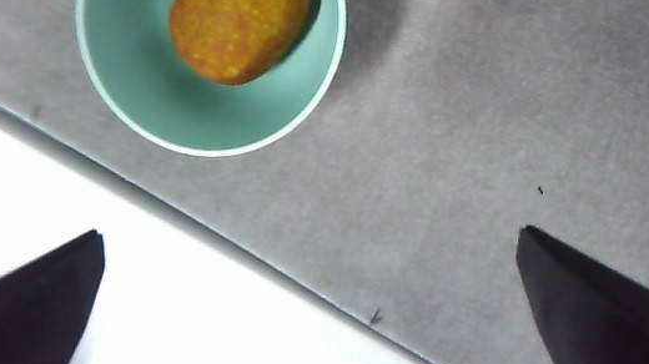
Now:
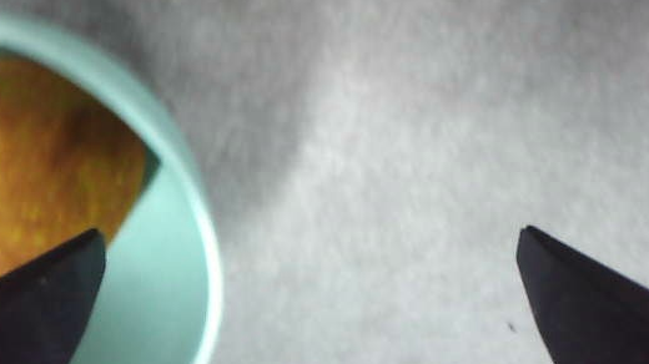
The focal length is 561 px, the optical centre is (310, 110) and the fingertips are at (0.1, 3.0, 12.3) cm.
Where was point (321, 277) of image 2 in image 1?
[401, 126]
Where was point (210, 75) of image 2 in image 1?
out of view
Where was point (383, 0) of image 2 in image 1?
out of view
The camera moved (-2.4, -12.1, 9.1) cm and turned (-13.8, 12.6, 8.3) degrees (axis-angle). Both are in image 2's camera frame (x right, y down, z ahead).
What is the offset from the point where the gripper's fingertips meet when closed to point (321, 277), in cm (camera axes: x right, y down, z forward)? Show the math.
In image 1: (401, 126)
Lens distortion: small
With the camera's turn undone = (401, 126) rotated by (13.8, -12.6, -8.3) degrees = (269, -15)
Parallax in y = -15 - 277 = -292 px
Pixels from centre = -15 - 110 = -125 px
Depth = (focal length · move down - pixels from centre · move ahead) / parallax = (561 · (-12.1) - (-125) · 9.1) / (-292) = (-6788.1 - (-1137.5)) / (-292) = -5650.6 / (-292) = 19.4 cm
Right of the camera = (x - centre x) · depth / focal length = (321 - 310) · 19.4 / 561 = 0.4 cm
Down from the camera = (y - centre y) · depth / focal length = (277 - 110) · 19.4 / 561 = 5.8 cm
Offset = (right, down, depth) - fingertips = (0.4, 5.8, 19.4) - (0.1, 3.0, 12.3) = (0.3, 2.8, 7.1) cm
Between the fingers? no
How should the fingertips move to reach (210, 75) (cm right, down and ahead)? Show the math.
In image 1: out of view, so can't triangulate
Estimated depth ≈ 16.5 cm
Right of the camera = (x - centre x) · depth / focal length = (210 - 310) · 16.5 / 561 = -2.9 cm
Down from the camera = (y - centre y) · depth / focal length = (75 - 110) · 16.5 / 561 = -1.0 cm
Offset = (right, down, depth) - fingertips = (-2.9, -1.0, 16.5) - (0.1, 3.0, 12.3) = (-3.0, -4.0, 4.2) cm
Between the fingers? no
